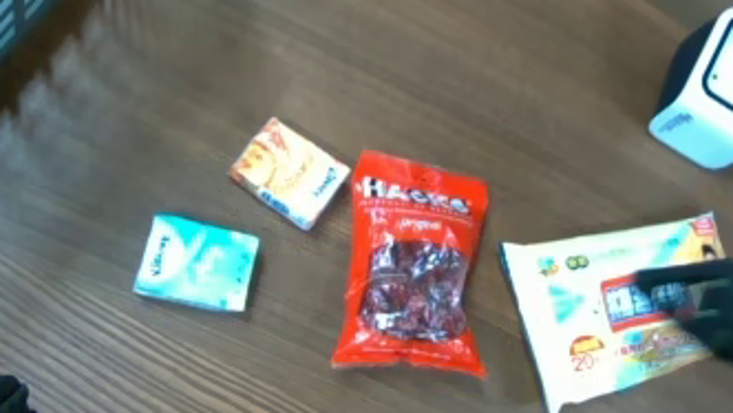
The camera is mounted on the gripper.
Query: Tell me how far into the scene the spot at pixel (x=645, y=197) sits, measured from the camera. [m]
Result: 0.643 m
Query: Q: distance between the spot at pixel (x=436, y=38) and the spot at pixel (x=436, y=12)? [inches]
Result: 1.1 in
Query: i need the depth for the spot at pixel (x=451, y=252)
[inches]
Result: 21.0 in
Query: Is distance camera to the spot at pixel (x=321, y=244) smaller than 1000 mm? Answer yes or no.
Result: yes
